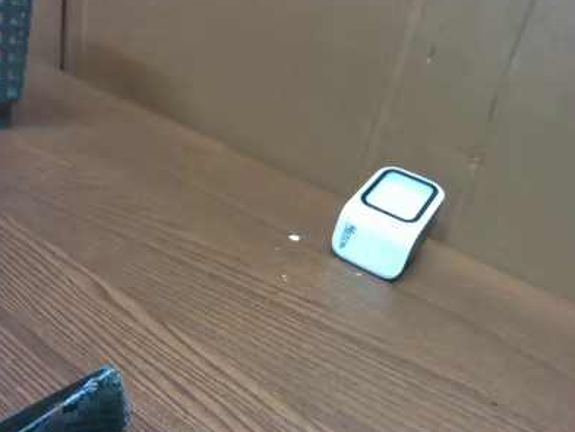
Please tell me the depth of the spot at (441, 425) as seen from the camera. Answer in a sentence.
In this image, the depth of the spot at (441, 425) is roughly 33.9 cm.
From where this photo was taken, how far away is the spot at (106, 311)? Answer in a sentence.
Looking through the camera, the spot at (106, 311) is about 39.1 cm away.
Tell me the distance between the spot at (382, 147) and the spot at (553, 391). Answer in a sentence.
The vector from the spot at (382, 147) to the spot at (553, 391) has a length of 38.4 cm.
Relative to the camera, is the spot at (324, 371) farther off than the spot at (382, 147)?
no
What's the spatial distance between the spot at (441, 425) and the spot at (182, 174)? Answer in a sentence.
Between the spot at (441, 425) and the spot at (182, 174), the distance is 46.0 cm.
